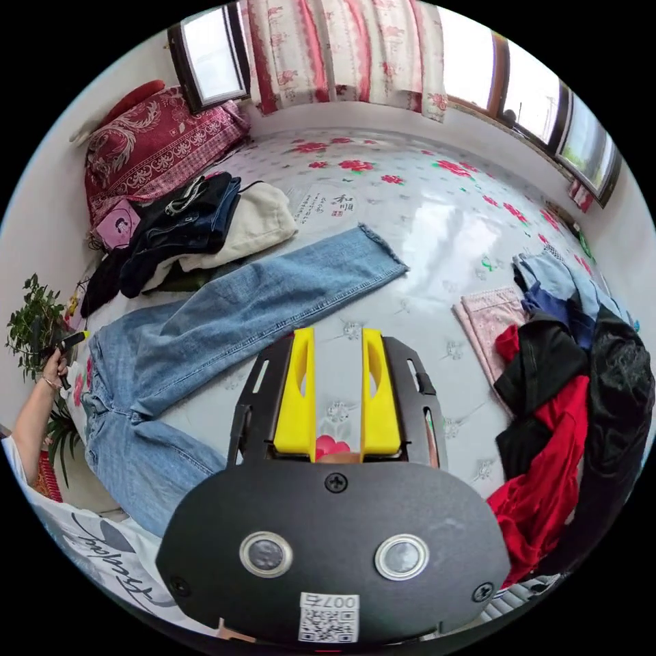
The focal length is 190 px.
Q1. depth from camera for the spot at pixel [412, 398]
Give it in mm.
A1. approx. 73 millimeters

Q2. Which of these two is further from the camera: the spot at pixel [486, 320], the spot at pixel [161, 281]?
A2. the spot at pixel [161, 281]

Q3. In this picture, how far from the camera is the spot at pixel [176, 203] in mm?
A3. approx. 288 millimeters

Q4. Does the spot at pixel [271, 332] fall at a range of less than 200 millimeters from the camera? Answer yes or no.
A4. no

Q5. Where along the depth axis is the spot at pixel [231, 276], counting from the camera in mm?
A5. approx. 339 millimeters

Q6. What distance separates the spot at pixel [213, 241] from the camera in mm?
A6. approx. 348 millimeters

